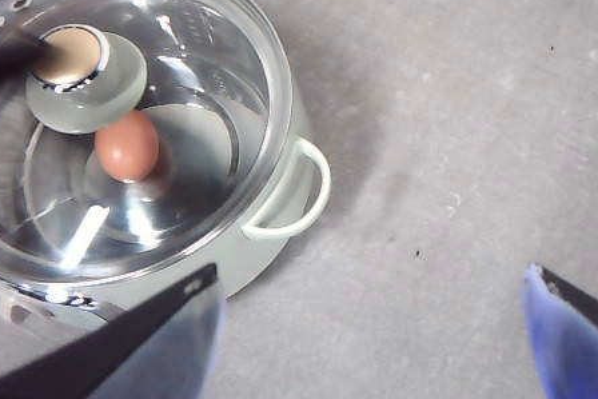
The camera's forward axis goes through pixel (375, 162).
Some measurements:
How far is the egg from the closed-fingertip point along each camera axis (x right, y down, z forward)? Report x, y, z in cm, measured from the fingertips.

-17.4, -3.8, 29.2

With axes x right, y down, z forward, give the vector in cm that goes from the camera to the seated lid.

-14.4, -4.3, 50.9

